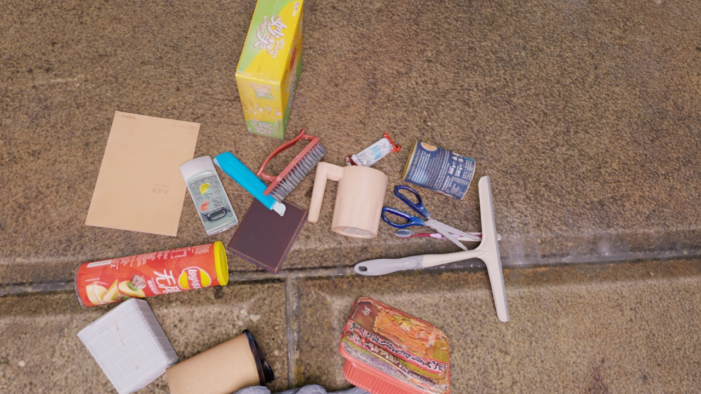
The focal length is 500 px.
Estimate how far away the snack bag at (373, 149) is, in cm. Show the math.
Opposite edges: (347, 165), (391, 138)
Physical size parallel to the image plane ≈ 9.2 cm
Apparent size = √((391 - 347)² + (165 - 138)²) = 52 px
Depth = focal length × physical size / apparent size = 500 × 9.2 / 52 = 88.5 cm
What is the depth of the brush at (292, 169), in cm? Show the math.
Opposite edges: (317, 136), (264, 194)
Physical size parallel to the image plane ≈ 13.3 cm
Apparent size = √((317 - 264)² + (194 - 136)²) = 79 px
Depth = focal length × physical size / apparent size = 500 × 13.3 / 79 = 84.2 cm
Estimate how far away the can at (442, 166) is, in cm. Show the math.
Opposite edges: (407, 158), (471, 180)
Physical size parallel to the image plane ≈ 11.7 cm
Apparent size = √((471 - 407)² + (180 - 158)²) = 68 px
Depth = focal length × physical size / apparent size = 500 × 11.7 / 68 = 86.0 cm
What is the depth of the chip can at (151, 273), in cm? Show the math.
Opposite edges: (75, 286), (227, 262)
Physical size parallel to the image plane ≈ 24.1 cm
Apparent size = √((227 - 75)² + (286 - 262)²) = 154 px
Depth = focal length × physical size / apparent size = 500 × 24.1 / 154 = 78.2 cm
